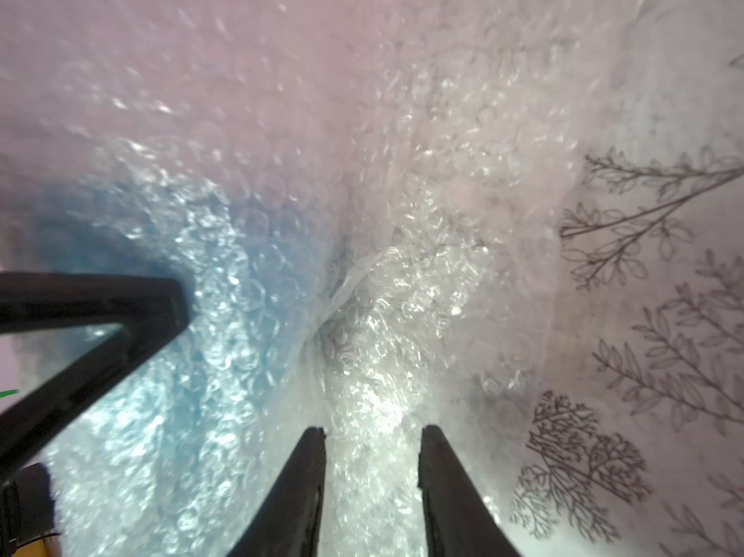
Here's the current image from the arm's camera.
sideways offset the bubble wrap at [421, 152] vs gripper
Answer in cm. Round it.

2 centimeters to the right.

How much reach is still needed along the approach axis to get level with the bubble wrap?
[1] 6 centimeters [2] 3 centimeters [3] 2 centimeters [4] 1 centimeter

1

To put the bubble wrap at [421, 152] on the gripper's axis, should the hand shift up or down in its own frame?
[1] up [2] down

1

